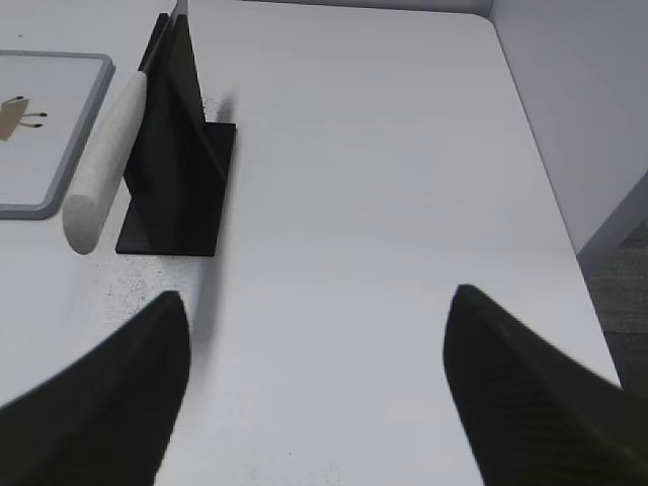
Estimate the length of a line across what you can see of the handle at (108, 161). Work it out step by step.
True size: about 2.2 cm
Endpoints: (84, 153), (124, 167)
Size in pixels = sqrt((124 - 84)^2 + (167 - 153)^2) = 42 px
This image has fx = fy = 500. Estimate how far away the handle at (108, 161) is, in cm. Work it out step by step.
Distance from the camera = focal length * true size / size in pixels = 500 * 2.2 / 42 = 26.2 cm
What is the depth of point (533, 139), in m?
0.514
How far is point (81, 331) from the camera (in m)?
0.364
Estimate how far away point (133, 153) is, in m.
0.311
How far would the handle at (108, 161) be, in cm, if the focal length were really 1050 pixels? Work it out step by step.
Distance from the camera = focal length * true size / size in pixels = 1050 * 2.2 / 42 = 55.0 cm
